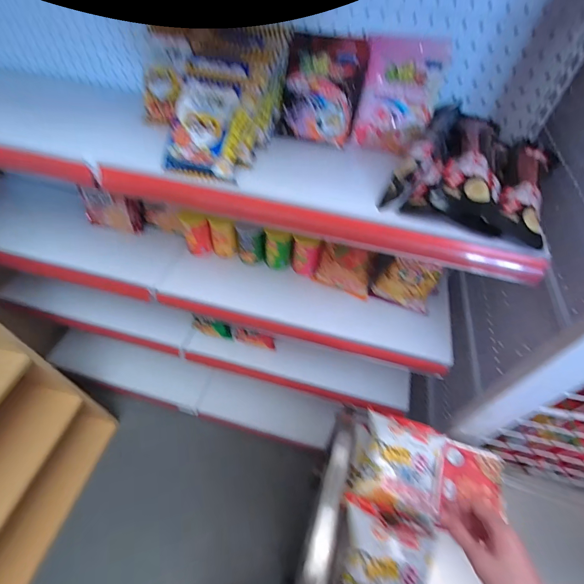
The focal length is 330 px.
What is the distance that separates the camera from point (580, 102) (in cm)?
61.3

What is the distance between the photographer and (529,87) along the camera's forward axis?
1.819 ft

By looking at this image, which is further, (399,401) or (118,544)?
(118,544)

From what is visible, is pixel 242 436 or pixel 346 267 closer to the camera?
pixel 346 267

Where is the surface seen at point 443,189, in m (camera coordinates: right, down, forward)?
(0.209, -0.141, 0.455)

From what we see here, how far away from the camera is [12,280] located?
1.10 metres

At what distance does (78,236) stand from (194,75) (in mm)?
606

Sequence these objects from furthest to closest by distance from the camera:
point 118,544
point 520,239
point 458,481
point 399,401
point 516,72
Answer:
1. point 118,544
2. point 399,401
3. point 458,481
4. point 516,72
5. point 520,239

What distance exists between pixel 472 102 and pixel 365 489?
0.73 metres

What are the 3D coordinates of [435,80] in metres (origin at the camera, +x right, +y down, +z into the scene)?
(0.238, -0.351, 0.547)

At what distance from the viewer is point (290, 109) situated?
599mm

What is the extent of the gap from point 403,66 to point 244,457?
4.655 ft

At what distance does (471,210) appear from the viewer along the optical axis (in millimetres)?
453

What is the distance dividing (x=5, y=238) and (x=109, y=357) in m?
0.65

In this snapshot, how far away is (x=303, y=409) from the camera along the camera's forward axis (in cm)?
138.2

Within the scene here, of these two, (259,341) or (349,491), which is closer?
(349,491)

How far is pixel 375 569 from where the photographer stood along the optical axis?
20.56 inches

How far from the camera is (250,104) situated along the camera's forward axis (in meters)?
0.51

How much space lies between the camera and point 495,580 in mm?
374

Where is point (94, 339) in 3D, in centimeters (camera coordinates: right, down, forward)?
(-80.2, 19.2, 134.4)

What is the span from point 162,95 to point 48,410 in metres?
1.01

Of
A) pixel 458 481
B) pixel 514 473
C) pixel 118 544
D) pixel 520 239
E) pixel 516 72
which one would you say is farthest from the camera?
pixel 118 544

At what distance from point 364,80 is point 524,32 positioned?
0.24 metres
